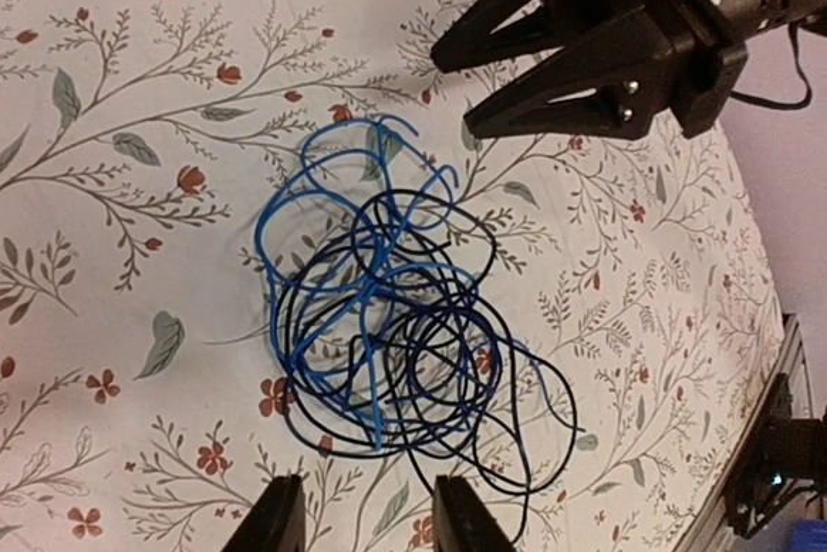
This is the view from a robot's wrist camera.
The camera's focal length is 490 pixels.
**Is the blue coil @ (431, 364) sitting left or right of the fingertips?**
right

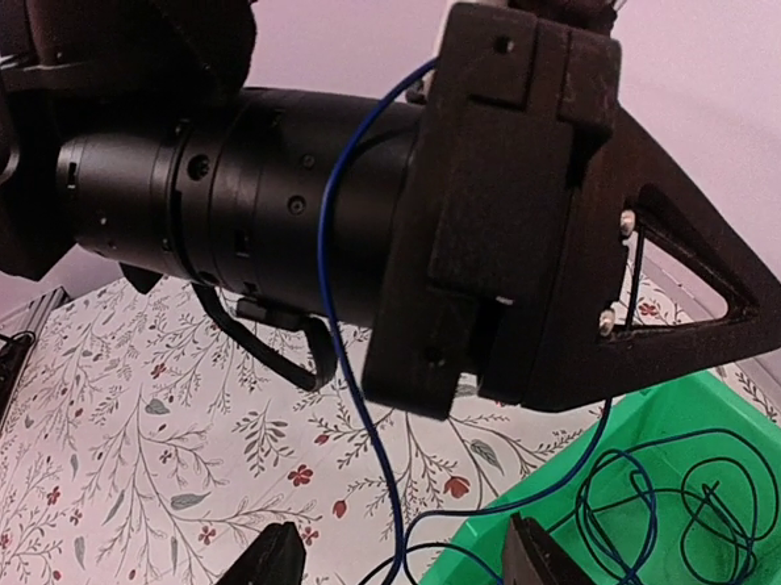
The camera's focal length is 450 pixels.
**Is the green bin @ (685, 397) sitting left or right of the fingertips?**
right

